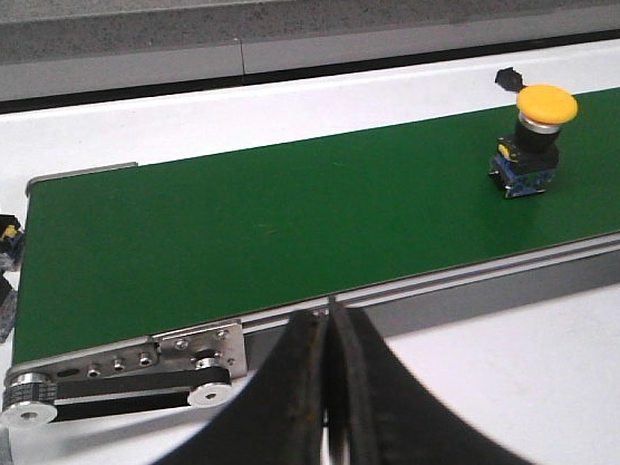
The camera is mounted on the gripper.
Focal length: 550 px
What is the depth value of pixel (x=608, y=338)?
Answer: 0.397 metres
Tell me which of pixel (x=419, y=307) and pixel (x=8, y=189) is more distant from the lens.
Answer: pixel (x=8, y=189)
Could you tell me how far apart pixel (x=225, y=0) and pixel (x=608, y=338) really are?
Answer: 0.445 metres
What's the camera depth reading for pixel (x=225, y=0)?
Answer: 0.531 metres
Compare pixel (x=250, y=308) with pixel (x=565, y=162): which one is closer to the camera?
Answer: pixel (x=250, y=308)
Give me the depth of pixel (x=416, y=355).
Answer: 0.390 metres
